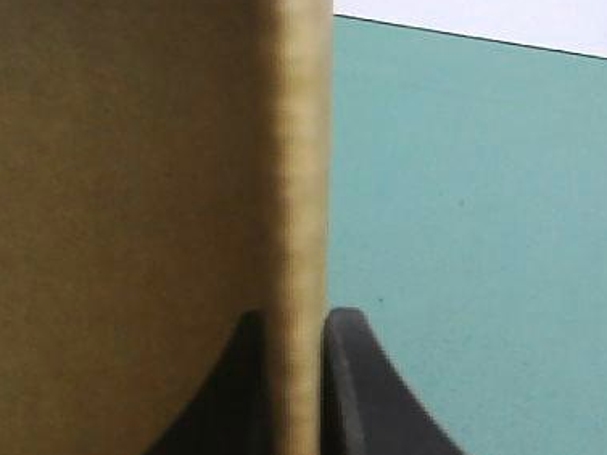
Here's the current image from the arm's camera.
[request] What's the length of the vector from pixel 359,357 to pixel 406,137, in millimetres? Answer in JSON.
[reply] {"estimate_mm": 446}
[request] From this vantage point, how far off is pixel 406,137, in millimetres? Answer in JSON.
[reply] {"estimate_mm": 538}
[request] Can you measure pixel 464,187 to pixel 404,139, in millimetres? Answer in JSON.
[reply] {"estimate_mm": 52}
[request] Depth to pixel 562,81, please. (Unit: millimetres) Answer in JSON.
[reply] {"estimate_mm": 570}
